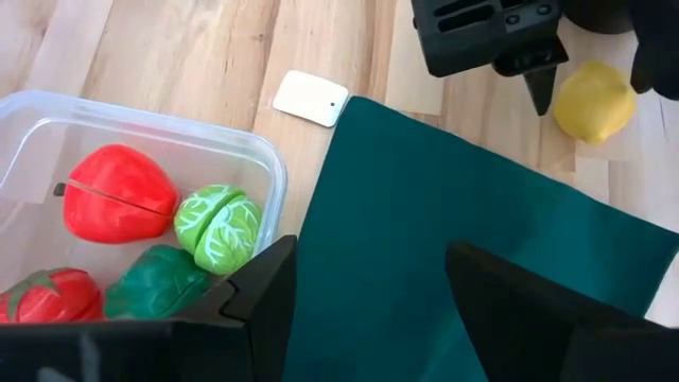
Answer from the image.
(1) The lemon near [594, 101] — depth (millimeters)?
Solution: 219 mm
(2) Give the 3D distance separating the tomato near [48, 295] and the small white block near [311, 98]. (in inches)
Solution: 7.8 in
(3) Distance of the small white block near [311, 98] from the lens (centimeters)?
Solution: 25.9 cm
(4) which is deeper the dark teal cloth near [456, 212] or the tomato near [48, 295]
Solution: The dark teal cloth
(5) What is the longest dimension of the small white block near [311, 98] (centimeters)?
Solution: 5.0 cm
